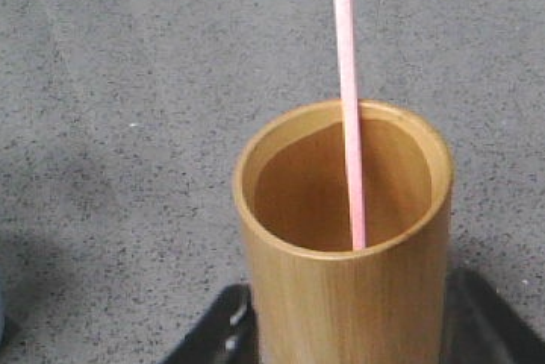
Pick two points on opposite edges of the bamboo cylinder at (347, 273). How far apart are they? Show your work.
Physical span ~ 7.1 cm
Edge pixels: (250, 273), (444, 273)
Span in the image = 444 - 250 = 194 px
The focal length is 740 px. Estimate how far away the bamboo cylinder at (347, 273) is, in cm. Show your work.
Distance from the camera = focal length * physical span / span in the image = 740 * 7.1 / 194 = 27.1 cm
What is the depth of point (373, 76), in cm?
52.6
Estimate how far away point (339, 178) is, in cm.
32.4
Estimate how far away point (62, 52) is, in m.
0.567
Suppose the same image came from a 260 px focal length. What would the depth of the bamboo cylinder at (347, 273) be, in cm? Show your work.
Distance from the camera = focal length * physical span / span in the image = 260 * 7.1 / 194 = 9.5 cm
